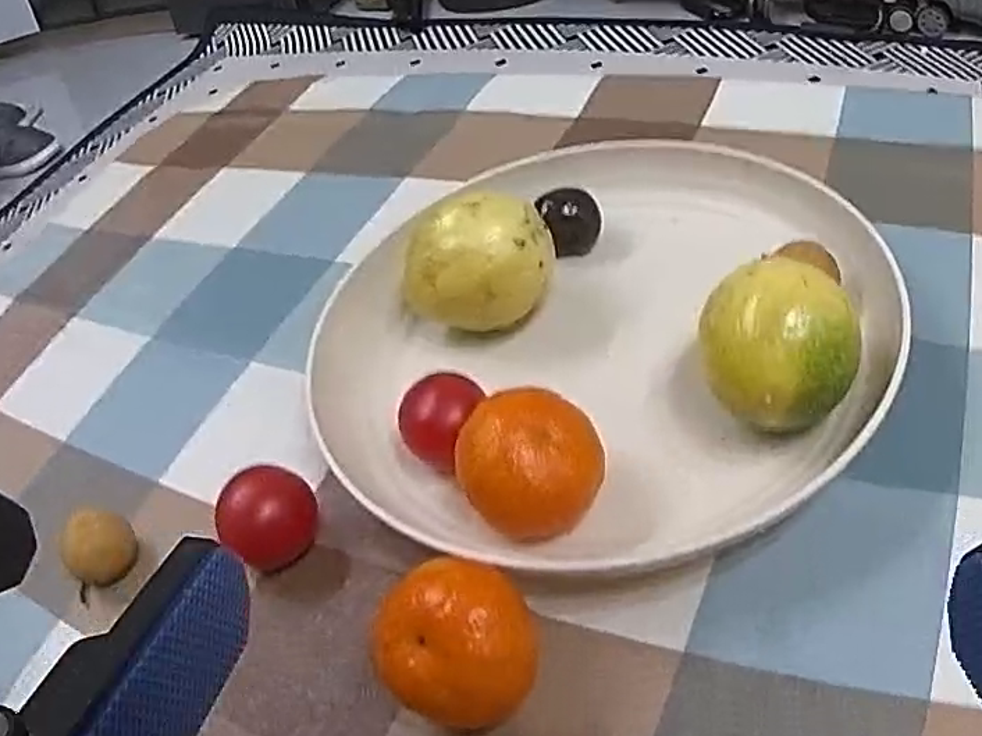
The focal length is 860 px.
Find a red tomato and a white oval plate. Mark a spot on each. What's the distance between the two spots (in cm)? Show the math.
Red tomato: at (438, 402), depth ≈ 24.8 cm
White oval plate: at (609, 338), depth ≈ 29.6 cm
Offset in the image plane ≈ 5.4 cm
Depth offset = 29.6 - 24.8 = 4.8 cm
Distance = √(offset in the image plane² + depth offset²) = √(5.4² + 4.8²) = 7.2 cm
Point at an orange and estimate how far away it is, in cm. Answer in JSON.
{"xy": [455, 628], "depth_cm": 18.3}
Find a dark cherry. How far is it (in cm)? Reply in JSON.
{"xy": [570, 213], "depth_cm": 32.1}
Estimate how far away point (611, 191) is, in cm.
34.6
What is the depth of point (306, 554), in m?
0.247
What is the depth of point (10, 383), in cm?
33.4
